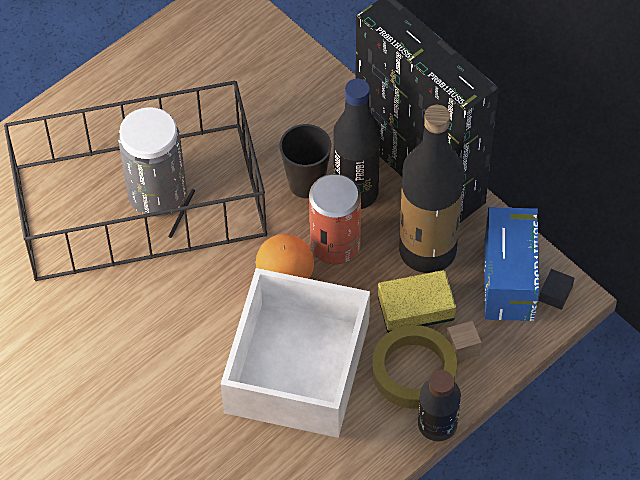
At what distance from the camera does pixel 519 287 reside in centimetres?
245.1

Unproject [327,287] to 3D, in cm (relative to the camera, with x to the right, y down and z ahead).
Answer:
(0.9, 6.0, 245.6)

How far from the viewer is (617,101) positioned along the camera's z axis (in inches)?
115.85

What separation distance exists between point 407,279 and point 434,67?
283 millimetres

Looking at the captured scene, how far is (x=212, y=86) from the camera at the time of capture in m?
2.59

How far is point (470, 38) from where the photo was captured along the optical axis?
3.17 m

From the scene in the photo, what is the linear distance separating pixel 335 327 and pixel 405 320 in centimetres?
9.2

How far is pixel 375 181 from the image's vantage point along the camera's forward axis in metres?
2.58

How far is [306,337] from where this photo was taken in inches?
98.56

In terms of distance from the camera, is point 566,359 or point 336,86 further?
point 566,359

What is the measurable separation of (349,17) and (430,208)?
52.71 inches

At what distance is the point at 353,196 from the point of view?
2.48 meters

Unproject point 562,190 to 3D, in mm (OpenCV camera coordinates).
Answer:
(402, -82, 3244)

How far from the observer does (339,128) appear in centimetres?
248.9

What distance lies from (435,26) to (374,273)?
80.1 centimetres

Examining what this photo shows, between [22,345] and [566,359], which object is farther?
[566,359]

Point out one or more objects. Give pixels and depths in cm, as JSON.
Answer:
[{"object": "cup", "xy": [304, 157], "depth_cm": 262.1}, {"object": "sponge", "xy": [416, 300], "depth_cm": 249.4}]

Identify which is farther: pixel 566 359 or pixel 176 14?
pixel 566 359
